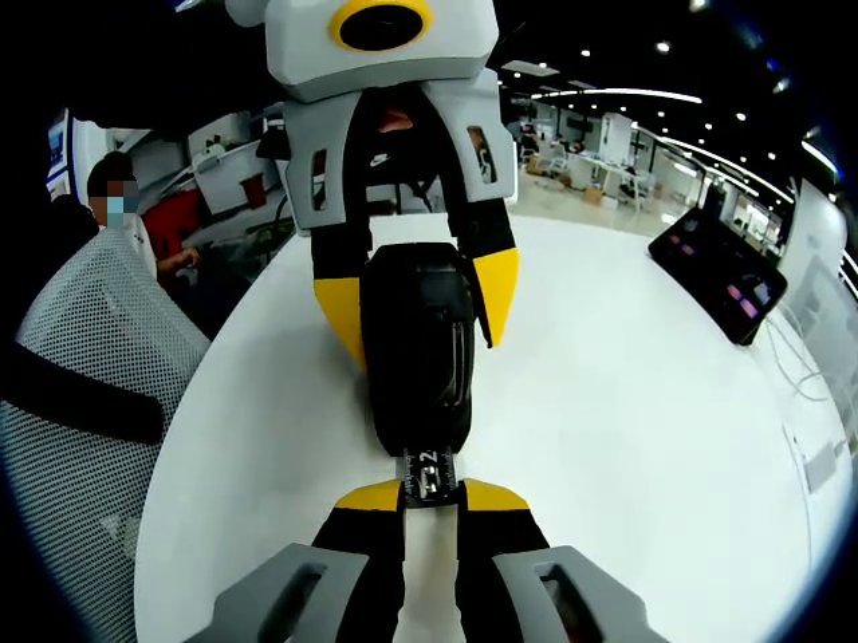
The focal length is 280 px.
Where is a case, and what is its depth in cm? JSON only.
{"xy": [417, 342], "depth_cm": 10.2}
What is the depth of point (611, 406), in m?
0.155
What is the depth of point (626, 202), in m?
3.071
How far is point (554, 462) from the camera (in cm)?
13.2
